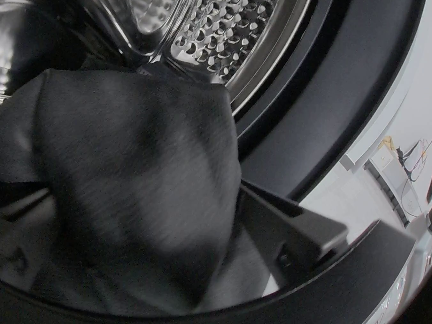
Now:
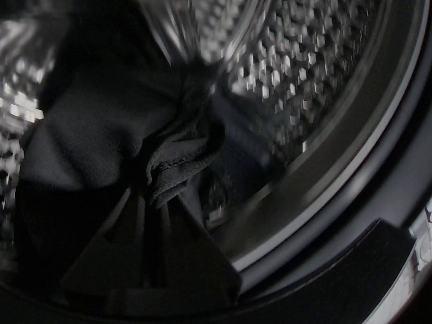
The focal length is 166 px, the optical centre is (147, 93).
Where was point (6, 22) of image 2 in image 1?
out of view
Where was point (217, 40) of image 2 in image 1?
[153, 16]
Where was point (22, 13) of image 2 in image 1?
out of view
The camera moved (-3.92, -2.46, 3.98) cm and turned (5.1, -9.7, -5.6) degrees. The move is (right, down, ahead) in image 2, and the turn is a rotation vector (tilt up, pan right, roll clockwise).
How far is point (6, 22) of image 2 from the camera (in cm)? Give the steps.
Same point in image 1: out of view, so can't triangulate
Depth by eye ≈ 14.2 cm
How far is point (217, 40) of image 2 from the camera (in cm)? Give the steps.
Same point in image 1: (153, 16)
Lens distortion: too large to triangulate
Depth by eye ≈ 24.2 cm
